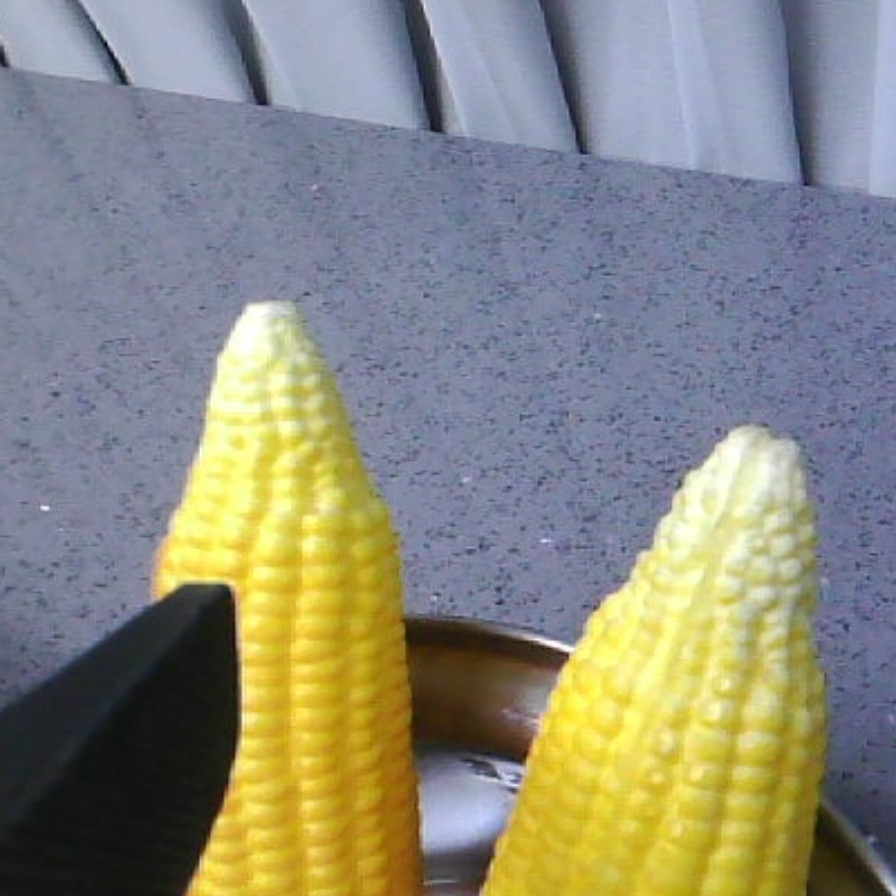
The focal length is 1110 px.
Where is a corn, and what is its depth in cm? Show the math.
Position in the image: (655, 841)
Opposite edges: (559, 684), (823, 736)
Apparent size = √((823 - 559)² + (736 - 684)²) = 269 px
Real size ≈ 4.1 cm
Distance from the camera = focal length × real size / apparent size = 1110 × 4.1 / 269 = 16.9 cm
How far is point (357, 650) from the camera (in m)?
0.193
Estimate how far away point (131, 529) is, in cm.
46.1
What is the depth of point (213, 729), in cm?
11.2
